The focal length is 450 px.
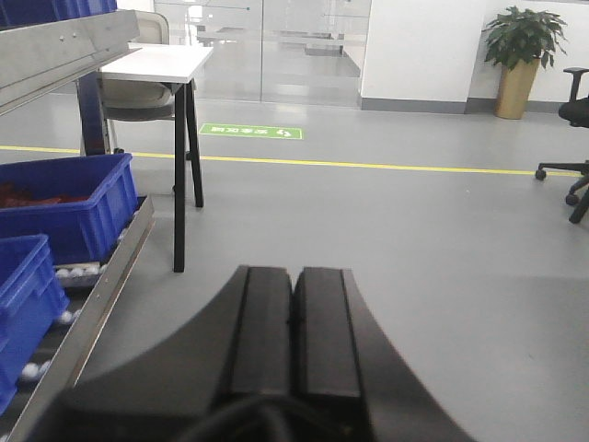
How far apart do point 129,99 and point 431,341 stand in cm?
165.8

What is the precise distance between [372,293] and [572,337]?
2.153ft

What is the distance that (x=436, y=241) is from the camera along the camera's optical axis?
203.3cm

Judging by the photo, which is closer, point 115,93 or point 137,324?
point 137,324

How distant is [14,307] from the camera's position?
30.43 inches

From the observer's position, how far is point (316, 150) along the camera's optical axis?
3.11m

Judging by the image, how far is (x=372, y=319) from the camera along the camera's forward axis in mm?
100

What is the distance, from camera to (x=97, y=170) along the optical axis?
1328mm

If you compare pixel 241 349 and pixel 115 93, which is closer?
pixel 241 349

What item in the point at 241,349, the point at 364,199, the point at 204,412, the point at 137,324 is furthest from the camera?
the point at 364,199

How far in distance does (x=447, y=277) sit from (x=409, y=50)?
280.9cm

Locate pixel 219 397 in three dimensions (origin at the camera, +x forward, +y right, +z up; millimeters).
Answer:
(70, -10, -31)

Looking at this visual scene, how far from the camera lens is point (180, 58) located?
1.68 m

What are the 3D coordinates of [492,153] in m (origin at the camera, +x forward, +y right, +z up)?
(3.239, 1.463, 0.315)

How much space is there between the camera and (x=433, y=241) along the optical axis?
2.03 m

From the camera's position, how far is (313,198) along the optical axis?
7.815ft

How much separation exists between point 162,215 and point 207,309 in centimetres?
209.4

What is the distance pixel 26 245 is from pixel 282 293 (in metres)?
0.96

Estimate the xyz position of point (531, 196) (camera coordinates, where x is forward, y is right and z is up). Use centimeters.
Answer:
(255.8, 137.0, 0.5)

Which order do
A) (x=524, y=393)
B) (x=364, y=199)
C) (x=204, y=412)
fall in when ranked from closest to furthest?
(x=204, y=412) → (x=524, y=393) → (x=364, y=199)

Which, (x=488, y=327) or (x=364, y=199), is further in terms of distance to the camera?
(x=364, y=199)

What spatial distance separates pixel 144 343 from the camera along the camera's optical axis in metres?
1.37

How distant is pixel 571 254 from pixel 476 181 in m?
0.81
